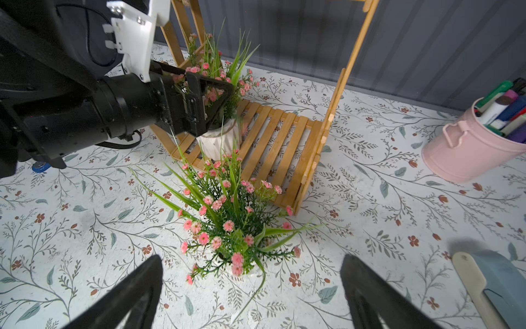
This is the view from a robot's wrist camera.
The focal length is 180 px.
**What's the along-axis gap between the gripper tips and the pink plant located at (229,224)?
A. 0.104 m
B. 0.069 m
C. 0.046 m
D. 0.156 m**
B

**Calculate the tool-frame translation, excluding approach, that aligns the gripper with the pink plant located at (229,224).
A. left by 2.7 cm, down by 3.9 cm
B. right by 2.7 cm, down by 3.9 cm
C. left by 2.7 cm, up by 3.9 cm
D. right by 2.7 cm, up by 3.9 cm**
A

